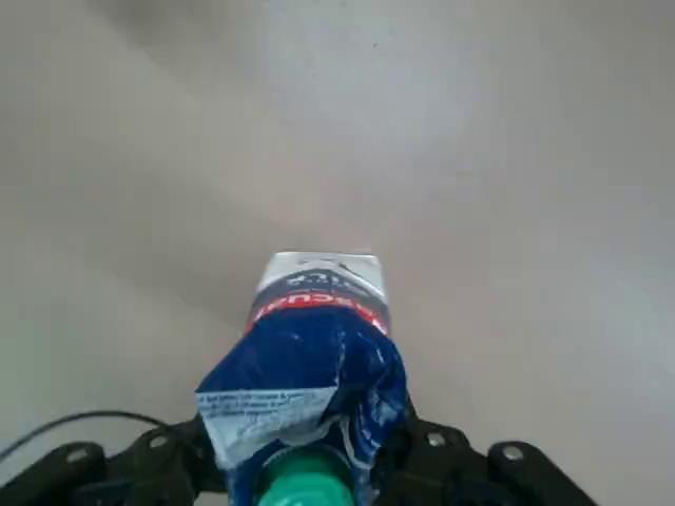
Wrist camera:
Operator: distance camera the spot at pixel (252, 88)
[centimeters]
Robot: Approximately 28.2 centimeters.
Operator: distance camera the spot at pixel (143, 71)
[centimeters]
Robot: Approximately 27.8 centimeters.
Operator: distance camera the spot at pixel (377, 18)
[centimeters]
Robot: Approximately 27.6 centimeters.
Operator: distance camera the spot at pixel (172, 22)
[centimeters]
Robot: Approximately 27.4 centimeters.
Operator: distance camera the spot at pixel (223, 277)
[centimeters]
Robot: Approximately 30.3 centimeters.
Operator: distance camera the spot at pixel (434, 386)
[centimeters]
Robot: Approximately 32.0 centimeters.
